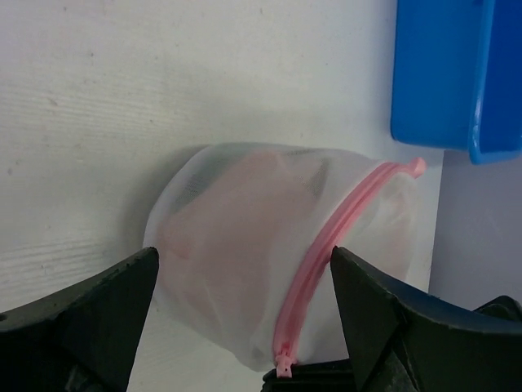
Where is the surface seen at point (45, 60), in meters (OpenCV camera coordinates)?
(-0.135, -0.084, 0.191)

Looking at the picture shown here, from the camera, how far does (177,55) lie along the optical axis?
9.72 inches

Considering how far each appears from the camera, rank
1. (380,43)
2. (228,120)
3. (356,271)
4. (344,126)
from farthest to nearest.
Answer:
(380,43) > (344,126) > (228,120) > (356,271)

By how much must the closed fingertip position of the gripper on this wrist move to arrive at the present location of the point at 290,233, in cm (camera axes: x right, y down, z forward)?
(2.0, -0.7, 1.3)

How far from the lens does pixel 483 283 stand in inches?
26.34

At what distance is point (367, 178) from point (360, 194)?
0.01m

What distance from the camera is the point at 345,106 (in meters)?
0.41

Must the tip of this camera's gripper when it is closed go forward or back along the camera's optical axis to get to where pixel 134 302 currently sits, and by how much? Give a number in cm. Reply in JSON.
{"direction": "back", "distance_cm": 3.2}

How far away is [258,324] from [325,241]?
0.06 meters

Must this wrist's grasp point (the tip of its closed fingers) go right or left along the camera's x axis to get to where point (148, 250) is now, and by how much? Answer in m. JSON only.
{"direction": "left", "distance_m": 0.042}

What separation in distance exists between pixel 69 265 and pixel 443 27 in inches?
19.35

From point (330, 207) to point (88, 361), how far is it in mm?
112

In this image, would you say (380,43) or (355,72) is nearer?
(355,72)

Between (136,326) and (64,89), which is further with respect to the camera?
(64,89)

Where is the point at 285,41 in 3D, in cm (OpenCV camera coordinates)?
(1.9, -16.0, 32.2)

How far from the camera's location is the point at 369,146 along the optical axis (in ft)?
1.50

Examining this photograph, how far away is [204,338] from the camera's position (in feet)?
0.98

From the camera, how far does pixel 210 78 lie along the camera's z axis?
26.9 centimetres

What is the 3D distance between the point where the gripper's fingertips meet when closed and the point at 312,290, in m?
0.04

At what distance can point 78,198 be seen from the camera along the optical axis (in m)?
0.21

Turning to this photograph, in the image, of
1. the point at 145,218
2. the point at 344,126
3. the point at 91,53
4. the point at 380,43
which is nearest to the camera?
the point at 91,53

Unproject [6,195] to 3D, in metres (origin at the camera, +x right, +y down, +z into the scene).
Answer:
(-0.154, -0.002, 0.186)

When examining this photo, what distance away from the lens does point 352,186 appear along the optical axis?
16.1cm

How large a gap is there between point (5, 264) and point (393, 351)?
0.718 feet

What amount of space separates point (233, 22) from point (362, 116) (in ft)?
0.76

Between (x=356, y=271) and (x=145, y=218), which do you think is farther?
(x=145, y=218)

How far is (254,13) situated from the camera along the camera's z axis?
0.29 m
